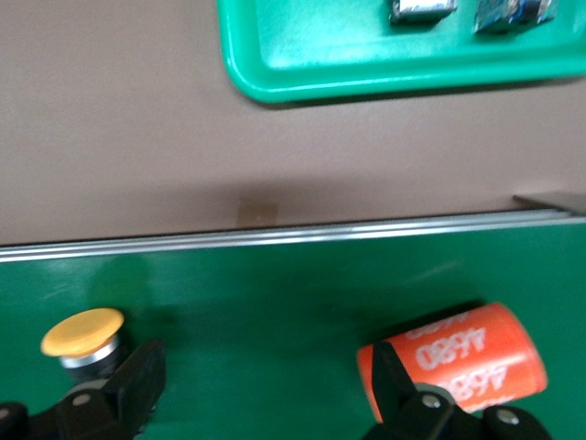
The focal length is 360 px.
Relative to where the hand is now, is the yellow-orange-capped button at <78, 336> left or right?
left

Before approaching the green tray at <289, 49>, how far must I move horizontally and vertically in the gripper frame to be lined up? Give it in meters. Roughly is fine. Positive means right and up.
[0.01, 0.16]

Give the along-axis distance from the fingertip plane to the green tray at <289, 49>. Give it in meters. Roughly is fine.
0.09

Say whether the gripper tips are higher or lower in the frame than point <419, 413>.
Higher

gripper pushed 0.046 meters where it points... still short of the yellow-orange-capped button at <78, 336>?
No

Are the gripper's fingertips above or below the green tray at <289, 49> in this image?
Below

